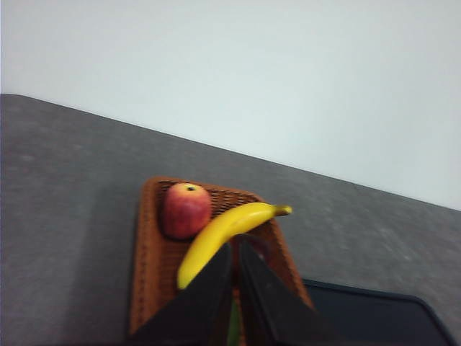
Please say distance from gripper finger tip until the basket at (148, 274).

About 23.7 centimeters

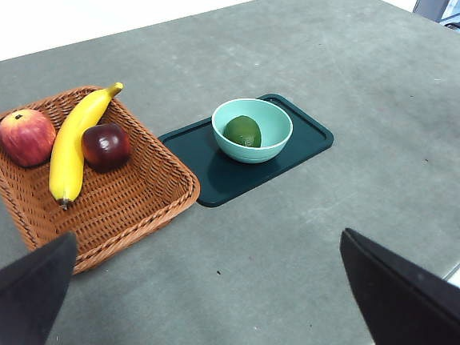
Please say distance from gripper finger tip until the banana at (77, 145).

About 41.9 centimeters

